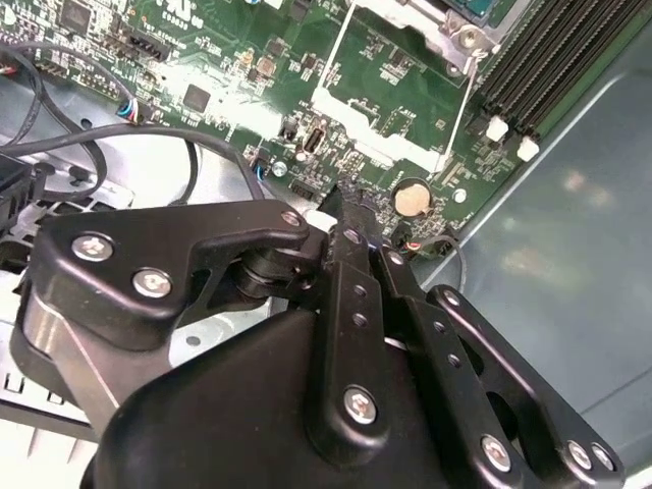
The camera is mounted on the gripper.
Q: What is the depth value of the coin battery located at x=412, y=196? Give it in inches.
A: 8.6 in
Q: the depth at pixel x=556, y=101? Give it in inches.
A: 7.7 in
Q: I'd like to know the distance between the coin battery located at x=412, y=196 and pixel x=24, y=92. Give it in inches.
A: 8.0 in
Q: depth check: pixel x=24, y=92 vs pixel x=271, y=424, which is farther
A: pixel x=24, y=92
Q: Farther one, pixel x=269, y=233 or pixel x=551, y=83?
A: pixel x=551, y=83
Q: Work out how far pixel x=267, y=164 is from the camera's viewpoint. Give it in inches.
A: 8.4 in
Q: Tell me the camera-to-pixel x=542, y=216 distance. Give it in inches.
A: 8.2 in
